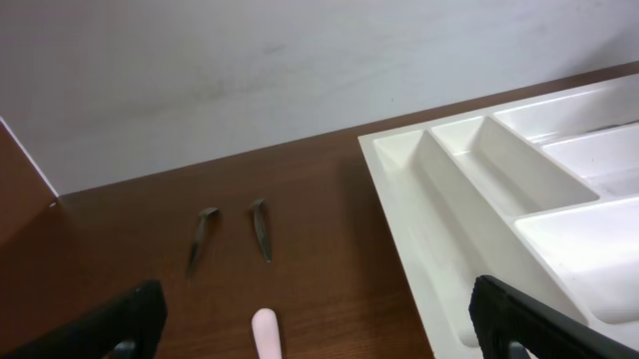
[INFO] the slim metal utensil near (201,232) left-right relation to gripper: left
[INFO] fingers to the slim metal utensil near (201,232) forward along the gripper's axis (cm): 28.7
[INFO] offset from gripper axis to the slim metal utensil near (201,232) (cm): 16.0 to the left, 18.2 down
